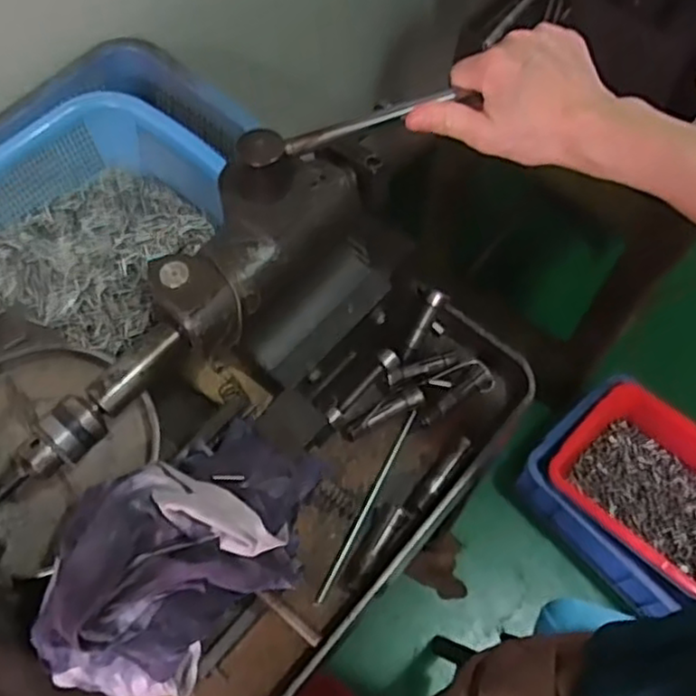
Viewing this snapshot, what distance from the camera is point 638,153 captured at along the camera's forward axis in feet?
1.246

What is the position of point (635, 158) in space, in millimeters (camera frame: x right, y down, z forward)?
(157, -103, 382)

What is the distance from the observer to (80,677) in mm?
383

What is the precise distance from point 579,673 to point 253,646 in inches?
10.72

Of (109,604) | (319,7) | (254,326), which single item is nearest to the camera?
(109,604)

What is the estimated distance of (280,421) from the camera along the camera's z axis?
1.416 feet

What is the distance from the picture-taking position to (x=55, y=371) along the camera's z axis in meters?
0.484

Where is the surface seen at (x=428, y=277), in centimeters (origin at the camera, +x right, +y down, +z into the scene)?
(15.7, -13.7, 135.2)

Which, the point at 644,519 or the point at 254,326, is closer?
the point at 254,326

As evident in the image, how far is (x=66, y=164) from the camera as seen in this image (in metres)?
0.686

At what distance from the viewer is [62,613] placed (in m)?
0.346

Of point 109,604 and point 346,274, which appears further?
point 346,274

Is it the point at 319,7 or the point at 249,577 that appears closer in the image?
the point at 249,577

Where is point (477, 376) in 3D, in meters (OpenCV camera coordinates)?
(0.122, 0.027, 0.657)

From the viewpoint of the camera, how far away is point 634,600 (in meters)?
1.241

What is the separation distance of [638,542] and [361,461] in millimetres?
677

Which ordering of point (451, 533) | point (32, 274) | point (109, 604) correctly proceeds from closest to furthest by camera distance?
point (109, 604)
point (32, 274)
point (451, 533)

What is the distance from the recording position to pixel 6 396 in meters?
0.477

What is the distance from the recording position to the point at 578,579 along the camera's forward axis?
1267mm

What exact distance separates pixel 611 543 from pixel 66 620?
0.994 m

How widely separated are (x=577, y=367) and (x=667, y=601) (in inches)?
16.69

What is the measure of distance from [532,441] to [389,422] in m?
0.722

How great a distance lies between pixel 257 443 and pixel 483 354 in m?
0.328
